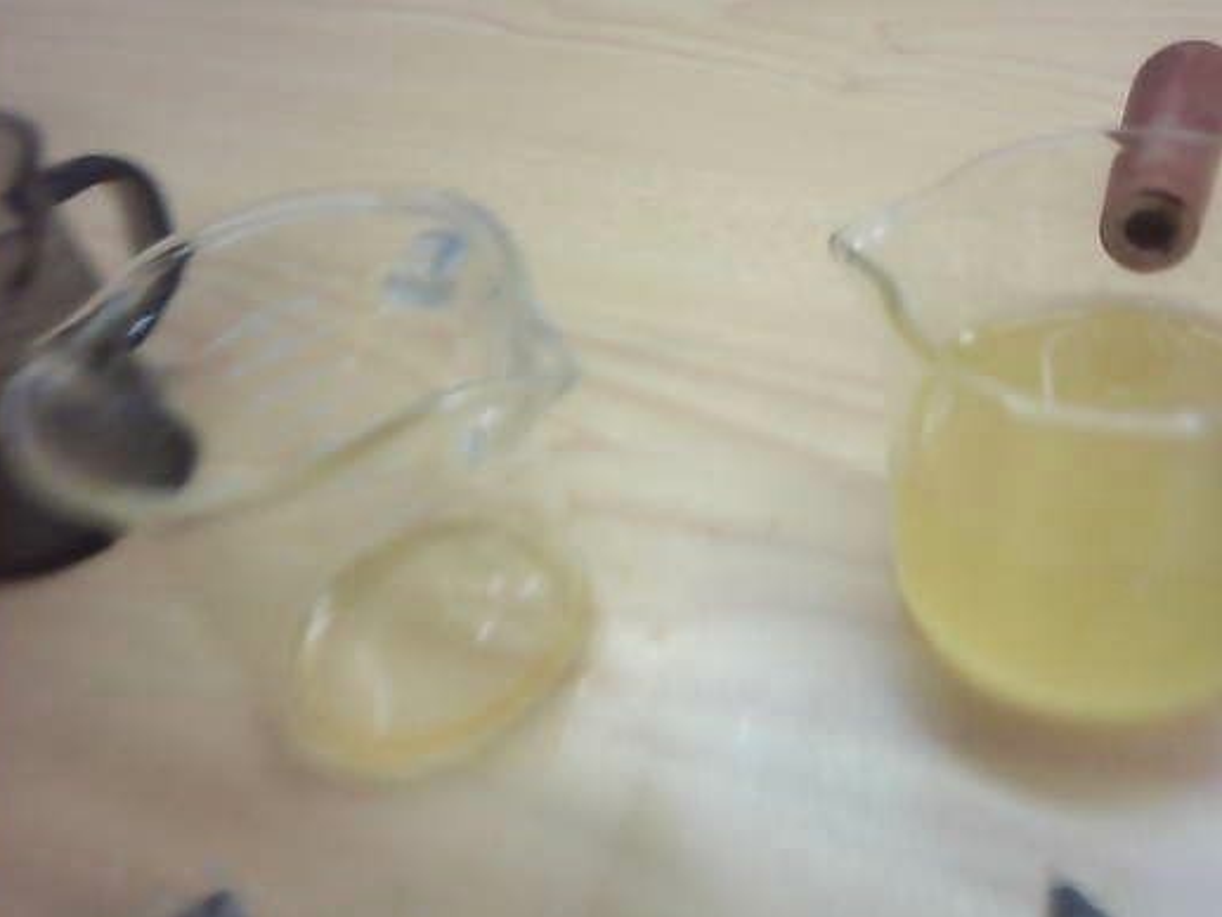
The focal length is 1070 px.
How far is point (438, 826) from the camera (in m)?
0.15
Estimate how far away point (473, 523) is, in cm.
18.5
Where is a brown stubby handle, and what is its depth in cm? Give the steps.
Location: (1171, 154)
Opposite edges: (1109, 133), (1218, 172)
Apparent span = sqrt((1218 - 1109)**2 + (172 - 133)**2) = 116 px
True span ~ 1.8 cm
Depth = focal length * true span / apparent span = 1070 * 1.8 / 116 = 16.6 cm
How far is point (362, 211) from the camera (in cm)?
26.7
